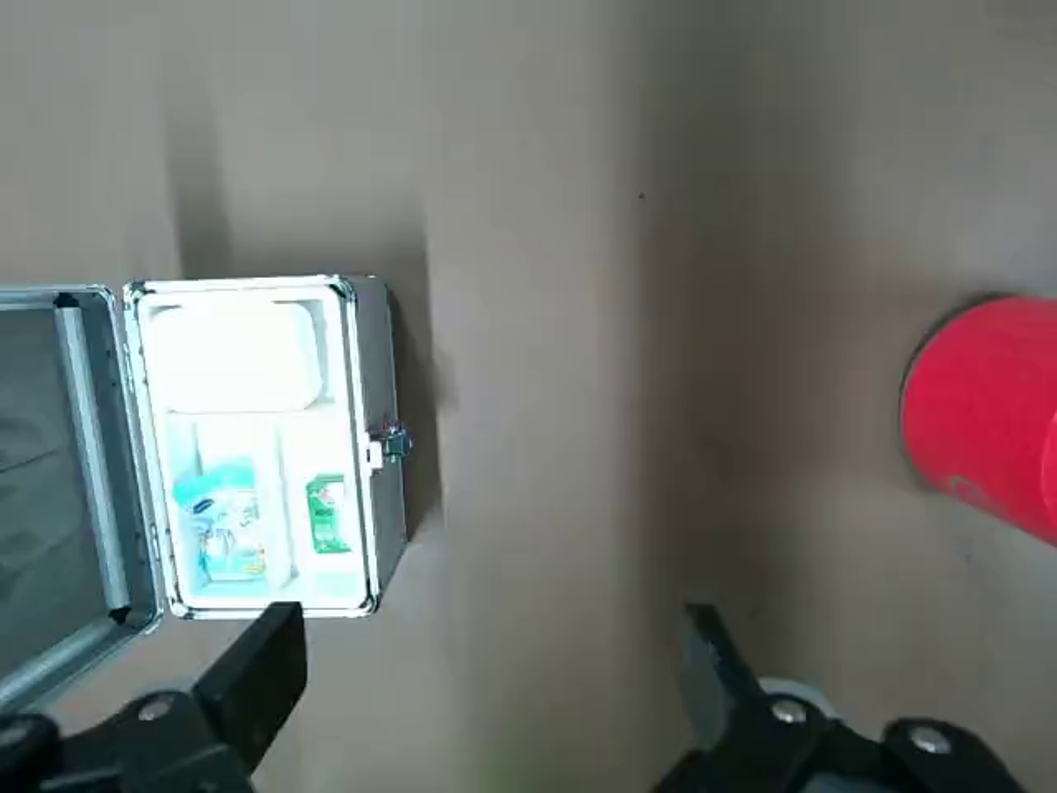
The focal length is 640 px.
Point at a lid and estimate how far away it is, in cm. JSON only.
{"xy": [78, 593], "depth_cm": 44.0}
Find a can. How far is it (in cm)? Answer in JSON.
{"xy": [978, 400], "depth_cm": 46.3}
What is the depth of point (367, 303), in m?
0.48
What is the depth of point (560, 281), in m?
0.55
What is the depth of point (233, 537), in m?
0.50
